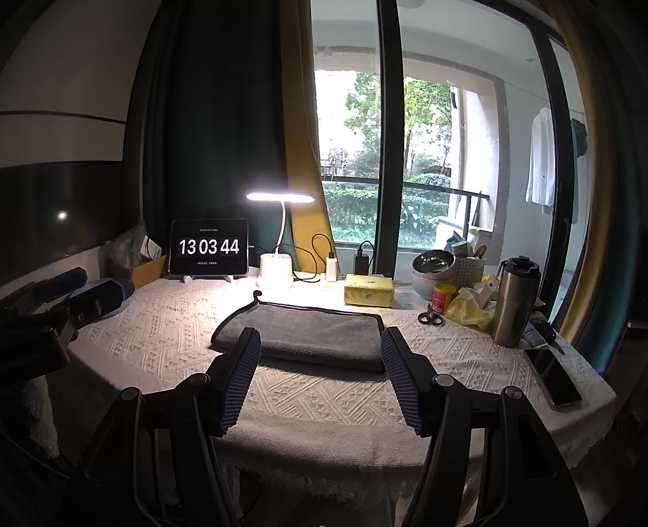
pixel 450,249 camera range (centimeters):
65.3
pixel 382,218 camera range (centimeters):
80.1
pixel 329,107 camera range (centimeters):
186.2
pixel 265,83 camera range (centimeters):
56.2
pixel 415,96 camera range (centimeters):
208.6
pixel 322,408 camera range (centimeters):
28.7
